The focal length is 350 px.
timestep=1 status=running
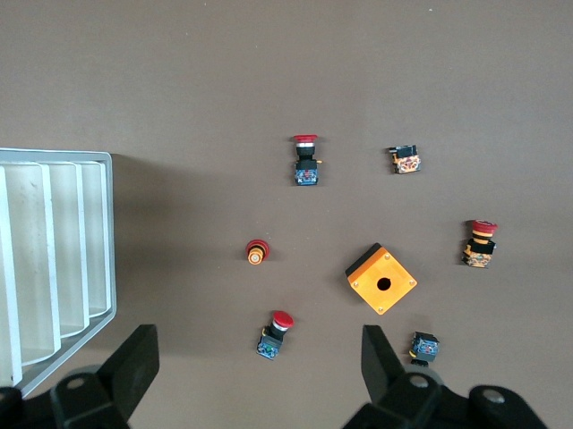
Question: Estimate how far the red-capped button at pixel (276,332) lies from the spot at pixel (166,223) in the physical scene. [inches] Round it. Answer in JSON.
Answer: {"answer_in": 10}

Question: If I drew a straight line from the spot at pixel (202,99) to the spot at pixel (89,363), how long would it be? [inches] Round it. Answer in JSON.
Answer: {"answer_in": 20}

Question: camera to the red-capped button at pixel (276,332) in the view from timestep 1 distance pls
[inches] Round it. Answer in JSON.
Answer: {"answer_in": 23}

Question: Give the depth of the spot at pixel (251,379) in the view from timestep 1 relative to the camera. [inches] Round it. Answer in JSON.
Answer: {"answer_in": 25}

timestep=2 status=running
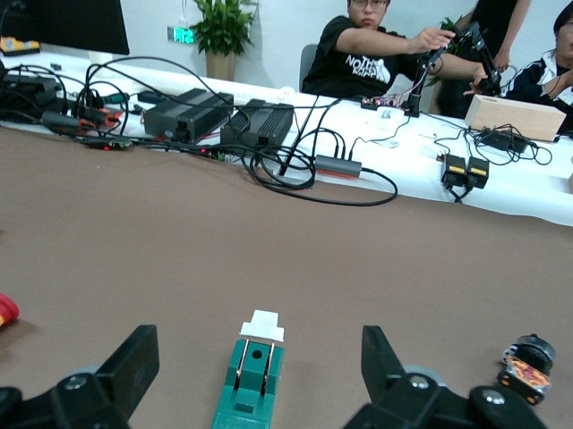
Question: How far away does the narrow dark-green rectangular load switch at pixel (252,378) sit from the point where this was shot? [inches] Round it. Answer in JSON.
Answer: {"answer_in": 11}

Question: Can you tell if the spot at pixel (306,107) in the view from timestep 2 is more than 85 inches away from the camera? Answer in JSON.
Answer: {"answer": false}

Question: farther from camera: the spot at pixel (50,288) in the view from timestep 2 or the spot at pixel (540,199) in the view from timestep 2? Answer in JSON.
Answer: {"answer": "spot at pixel (540,199) in the view from timestep 2"}

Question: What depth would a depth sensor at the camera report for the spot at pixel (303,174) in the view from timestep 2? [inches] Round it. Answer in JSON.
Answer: {"answer_in": 27}

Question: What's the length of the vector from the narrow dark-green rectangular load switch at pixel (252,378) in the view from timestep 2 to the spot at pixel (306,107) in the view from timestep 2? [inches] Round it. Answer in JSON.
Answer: {"answer_in": 38}

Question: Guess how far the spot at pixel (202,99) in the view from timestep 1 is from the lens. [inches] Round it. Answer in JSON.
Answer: {"answer_in": 22}

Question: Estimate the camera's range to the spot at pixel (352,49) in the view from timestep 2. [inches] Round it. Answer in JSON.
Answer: {"answer_in": 57}

